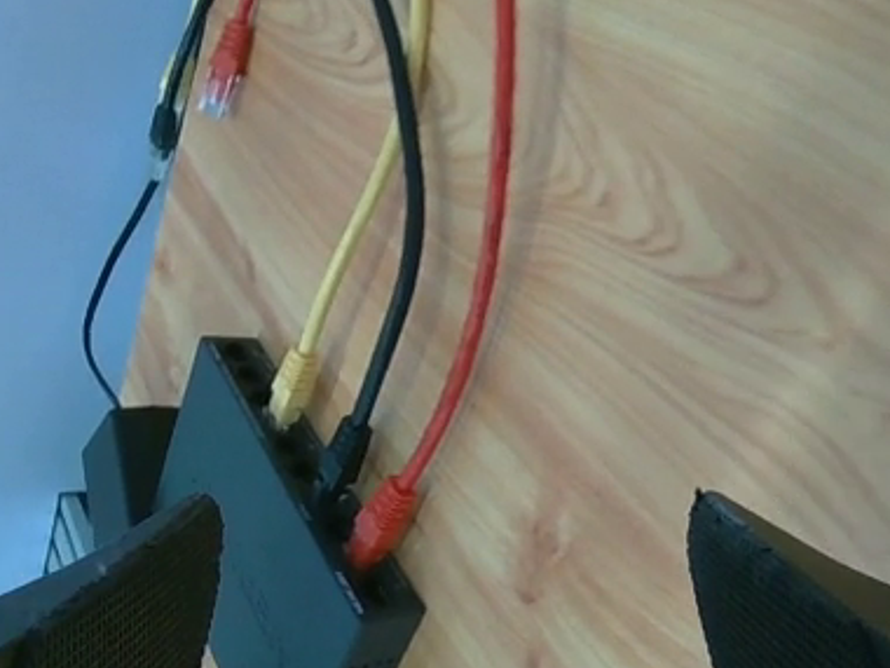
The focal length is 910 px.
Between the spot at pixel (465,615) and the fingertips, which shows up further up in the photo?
the fingertips
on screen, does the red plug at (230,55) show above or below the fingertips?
above
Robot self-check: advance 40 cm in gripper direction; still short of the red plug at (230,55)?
no
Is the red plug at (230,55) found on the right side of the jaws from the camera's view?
no
